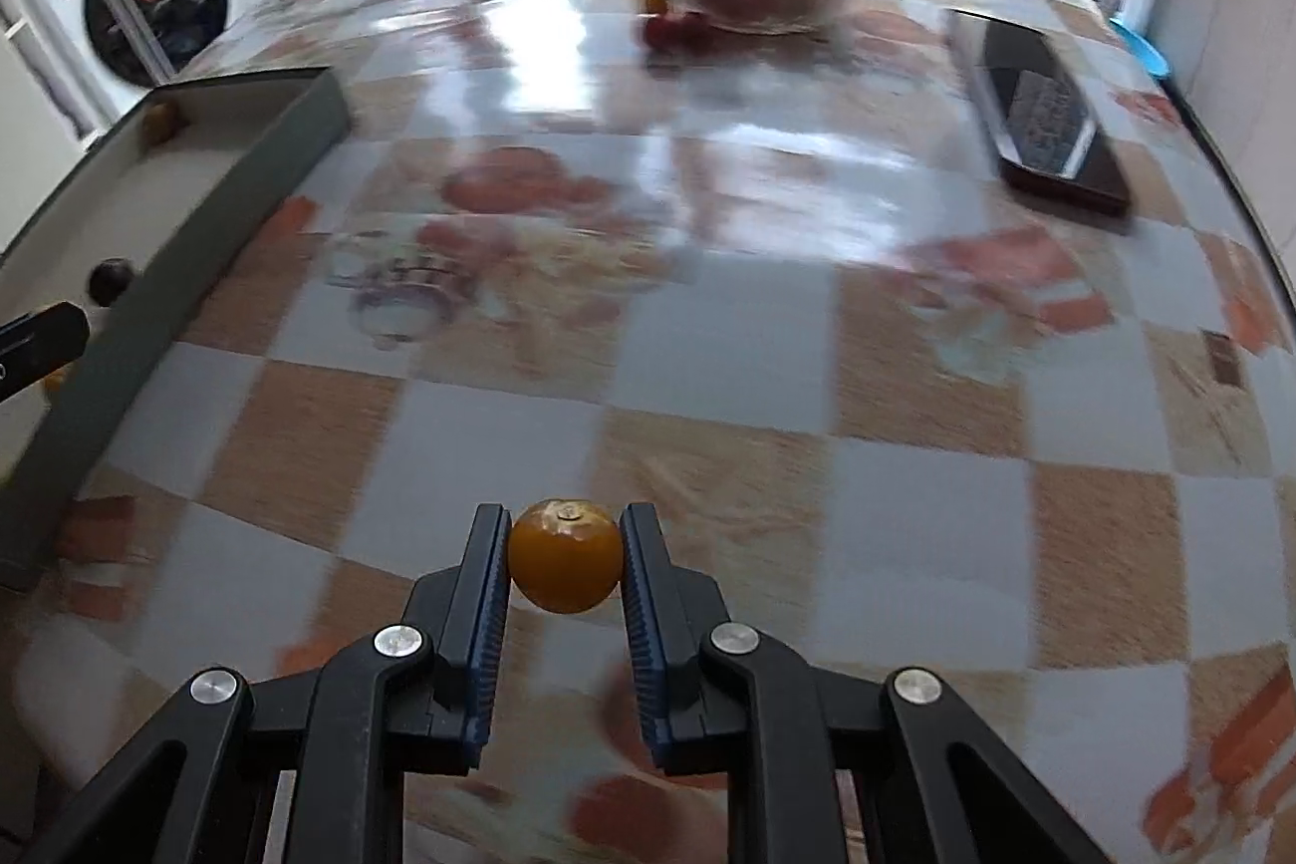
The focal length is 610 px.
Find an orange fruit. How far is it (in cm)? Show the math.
Pixel: (567, 560)
Edges: (565, 499), (565, 613)
Size in pixels = 613 − 499 = 114 px
Real size ≈ 2.1 cm
Depth = focal length × real size / size in pixels = 610 × 2.1 / 114 = 11.2 cm
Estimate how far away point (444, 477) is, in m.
0.17
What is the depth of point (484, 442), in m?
0.18
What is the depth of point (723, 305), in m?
0.19
